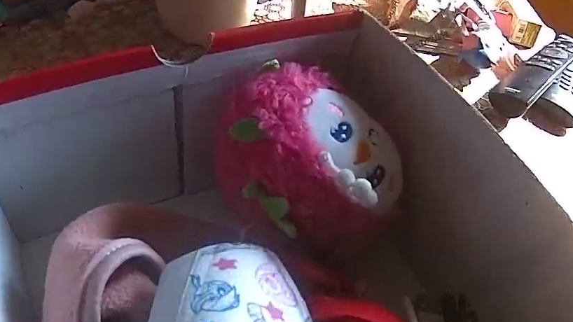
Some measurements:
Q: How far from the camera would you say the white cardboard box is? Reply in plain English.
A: Depth: 23.5 cm.
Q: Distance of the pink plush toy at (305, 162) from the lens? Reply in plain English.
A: Approximately 20.8 cm.
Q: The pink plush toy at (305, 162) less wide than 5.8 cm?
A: no
